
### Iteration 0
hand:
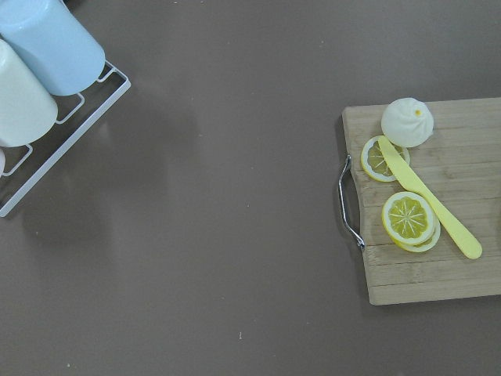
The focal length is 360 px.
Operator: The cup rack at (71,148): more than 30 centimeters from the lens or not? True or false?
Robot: true
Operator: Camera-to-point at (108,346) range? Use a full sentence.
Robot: Seen from the camera, the point at (108,346) lies at a depth of 39.2 centimeters.
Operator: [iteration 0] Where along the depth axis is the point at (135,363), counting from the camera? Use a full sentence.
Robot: The range from the camera to the point at (135,363) is 38.8 centimeters.
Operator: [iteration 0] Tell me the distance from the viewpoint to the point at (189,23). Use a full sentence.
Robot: The point at (189,23) lies at roughly 49.9 centimeters from the camera.

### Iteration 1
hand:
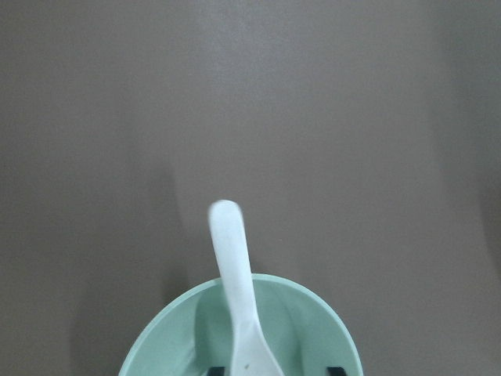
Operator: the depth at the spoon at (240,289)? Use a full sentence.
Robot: Along the camera's viewing axis, the spoon at (240,289) is 22.0 centimeters out.
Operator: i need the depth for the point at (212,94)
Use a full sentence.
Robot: The distance between the lens and the point at (212,94) is 26.2 centimeters.
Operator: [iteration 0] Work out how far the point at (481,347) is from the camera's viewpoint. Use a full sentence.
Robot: From the lens, the point at (481,347) is about 39.7 centimeters away.
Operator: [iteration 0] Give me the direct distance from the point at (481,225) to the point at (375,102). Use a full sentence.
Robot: The Euclidean distance from the point at (481,225) to the point at (375,102) measures 19.4 centimeters.
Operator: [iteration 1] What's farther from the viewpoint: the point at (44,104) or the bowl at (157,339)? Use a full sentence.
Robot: Of the two, the point at (44,104) and the bowl at (157,339), the farther is the point at (44,104).
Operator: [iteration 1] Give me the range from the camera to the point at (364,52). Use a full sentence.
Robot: Measured from the camera, the point at (364,52) is 30.1 centimeters away.
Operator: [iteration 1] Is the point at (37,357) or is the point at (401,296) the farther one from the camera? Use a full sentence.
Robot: Between the point at (37,357) and the point at (401,296), the object deeper in the scene is the point at (401,296).
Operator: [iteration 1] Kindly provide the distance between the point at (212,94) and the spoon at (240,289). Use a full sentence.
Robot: A string stretched from the point at (212,94) to the spoon at (240,289) would measure 13.7 centimeters.
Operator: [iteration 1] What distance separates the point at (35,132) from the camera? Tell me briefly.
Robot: The depth of the point at (35,132) is 22.9 centimeters.
